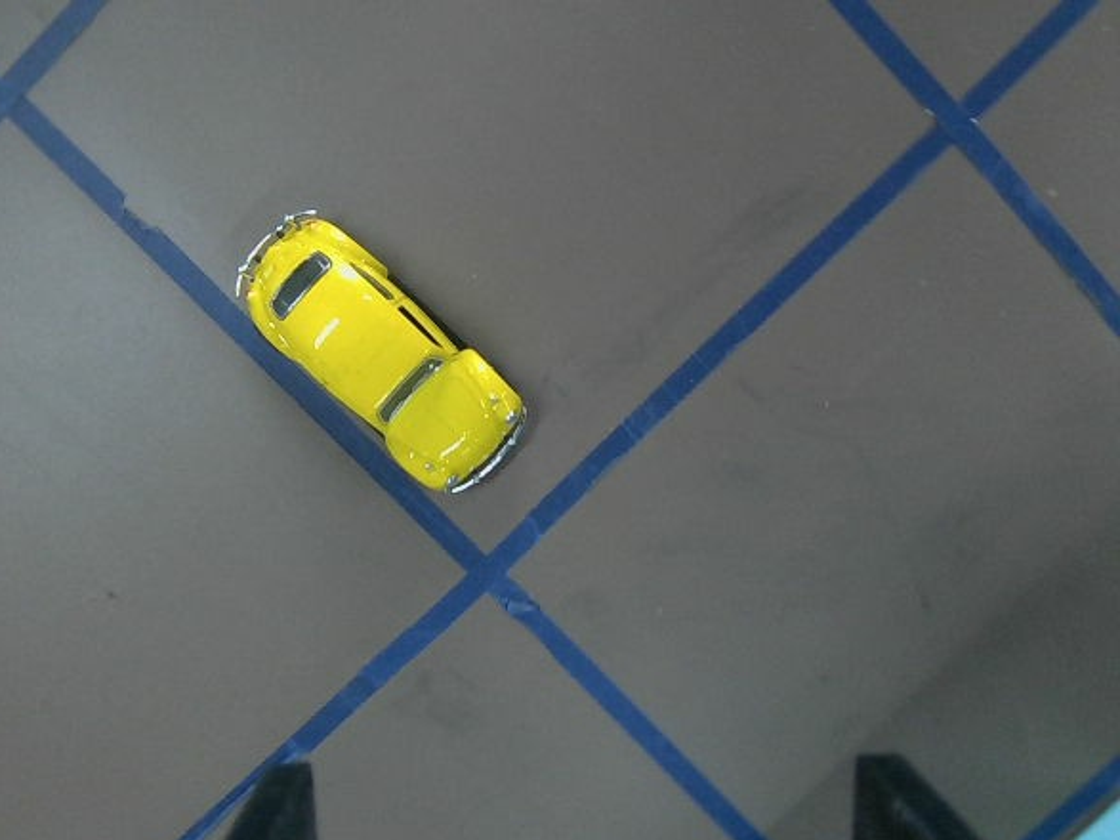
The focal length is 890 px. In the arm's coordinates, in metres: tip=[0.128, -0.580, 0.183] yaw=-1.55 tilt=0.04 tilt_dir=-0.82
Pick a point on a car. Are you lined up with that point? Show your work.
Car: pixel (315, 294)
Going straight down, the gripper lands at: (532, 567)
Error right in the image ≈ -0.072 m
Error up in the image ≈ 0.103 m
Image right, in the arm's axes = (cos(yaw), sin(yaw)) = (cos(-1.55), sin(-1.55)) = (0.021, -1.000)
Image up, in the arm's axes = (-sin(yaw), cos(yaw)) = (1.000, 0.021)
Move = error right × image right + error up × image up = -0.072 × (0.021, -1.000) + 0.103 × (1.000, 0.021) = (0.101, 0.074) m
New position = tip + move = (0.128, -0.580) + (0.101, 0.074) = (0.229, -0.506) m
Length of the move = √(0.101² + 0.074²) = 0.125 m
Lined up (within 0.02 m)? 0.125 ≥ 0.02, so no
